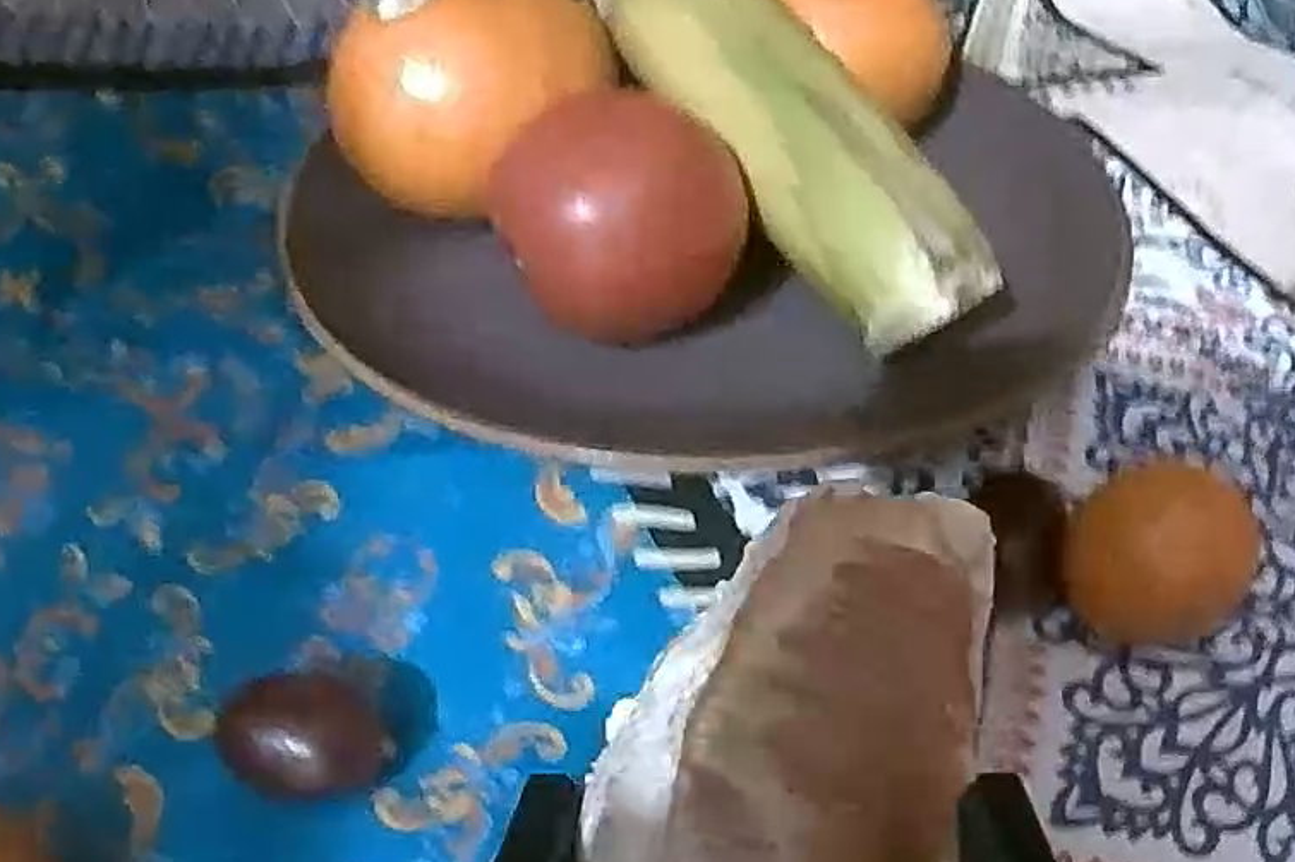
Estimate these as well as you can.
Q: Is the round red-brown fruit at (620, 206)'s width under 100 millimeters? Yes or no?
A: Yes.
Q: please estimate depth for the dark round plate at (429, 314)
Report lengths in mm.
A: About 207 millimeters.
